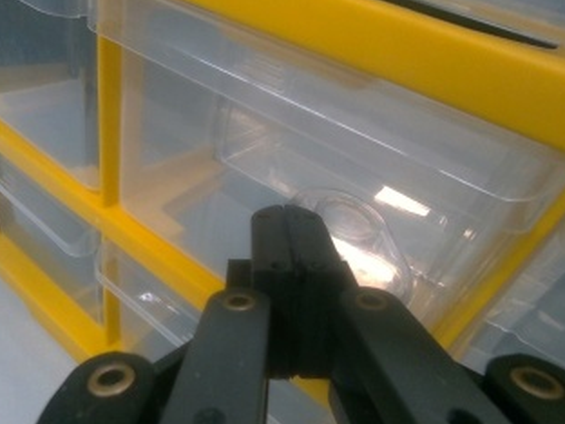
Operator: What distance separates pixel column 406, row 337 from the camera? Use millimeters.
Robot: About 65 millimeters from the camera.
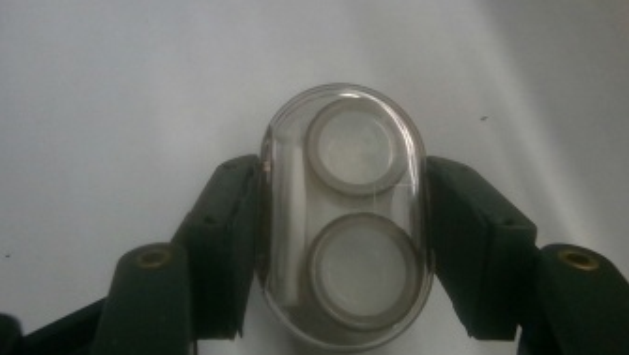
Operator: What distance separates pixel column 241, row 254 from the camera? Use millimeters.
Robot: About 74 millimeters from the camera.
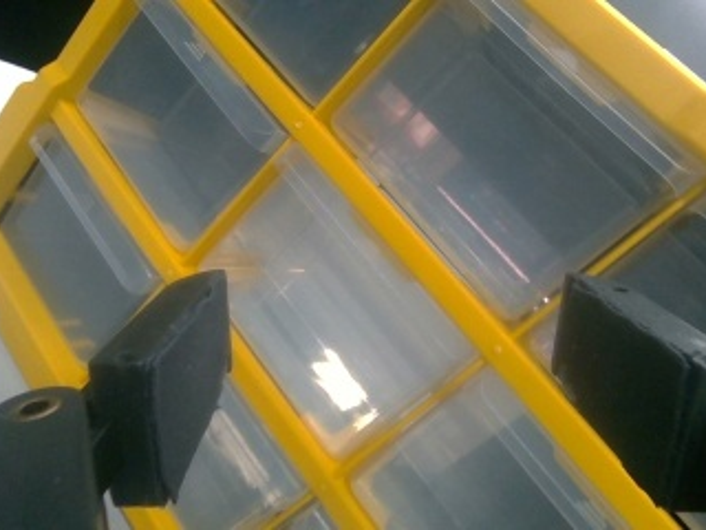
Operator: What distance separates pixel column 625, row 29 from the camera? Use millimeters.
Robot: About 158 millimeters from the camera.
